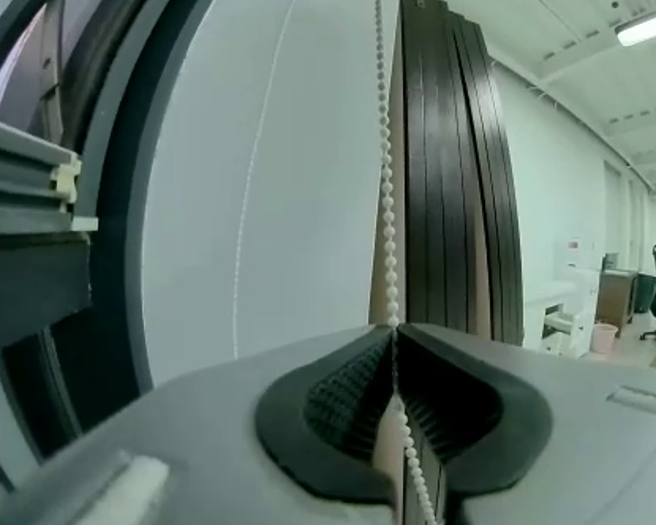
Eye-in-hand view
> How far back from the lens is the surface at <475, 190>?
45.0 centimetres
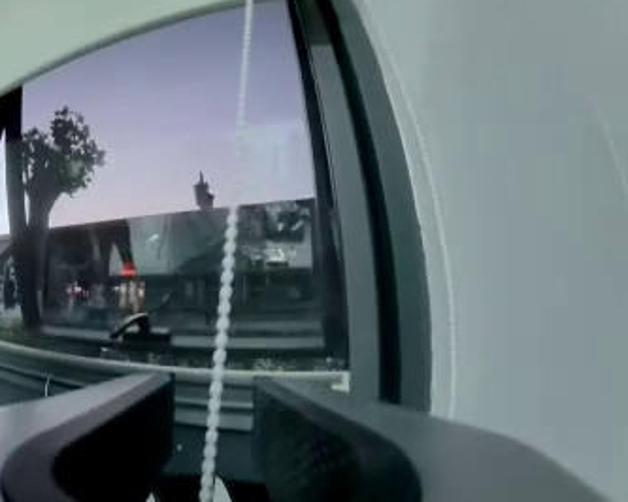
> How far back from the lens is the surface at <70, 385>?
26.2 centimetres
